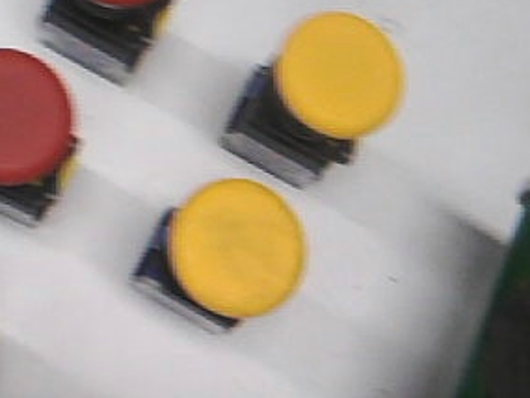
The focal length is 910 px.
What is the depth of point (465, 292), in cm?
33.4
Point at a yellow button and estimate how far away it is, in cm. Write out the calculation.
Position in the image: (237, 238)
Opposite edges: (188, 200), (285, 297)
Apparent size = √((285 - 188)² + (297 - 200)²) = 137 px
Actual size ≈ 3.7 cm
Distance from the camera = focal length × actual size / apparent size = 910 × 3.7 / 137 = 24.6 cm
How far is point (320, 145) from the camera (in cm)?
29.9
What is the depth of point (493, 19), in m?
0.366
